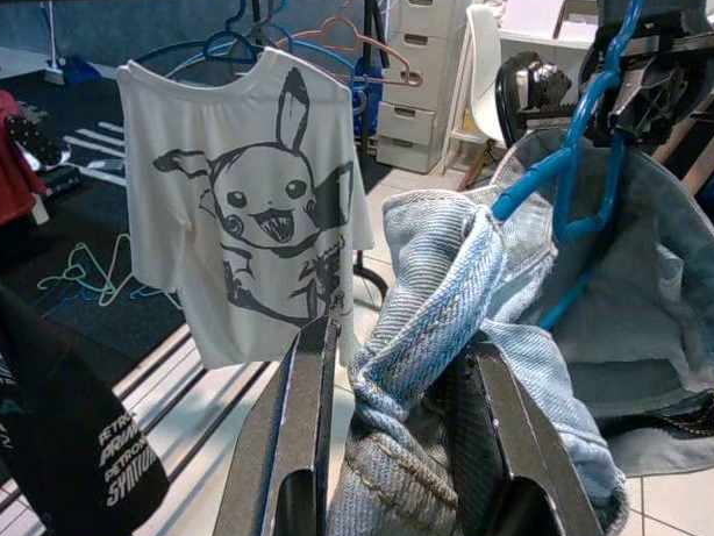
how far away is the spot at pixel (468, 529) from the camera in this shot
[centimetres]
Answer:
7.8 centimetres
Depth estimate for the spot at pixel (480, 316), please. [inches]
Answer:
3.5 inches
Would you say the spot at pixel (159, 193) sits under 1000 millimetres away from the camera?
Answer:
yes
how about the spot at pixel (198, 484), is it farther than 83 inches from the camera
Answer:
no
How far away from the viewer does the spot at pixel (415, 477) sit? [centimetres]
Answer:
8.1 centimetres
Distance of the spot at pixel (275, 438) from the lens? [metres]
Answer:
0.073 metres
